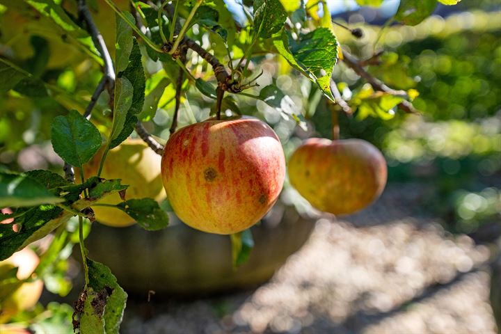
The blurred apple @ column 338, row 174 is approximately 2.6 in in width.
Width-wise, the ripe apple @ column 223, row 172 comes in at 3.0 in.
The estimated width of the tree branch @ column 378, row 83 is 0.3 in.
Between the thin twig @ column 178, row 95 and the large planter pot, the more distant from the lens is the large planter pot.
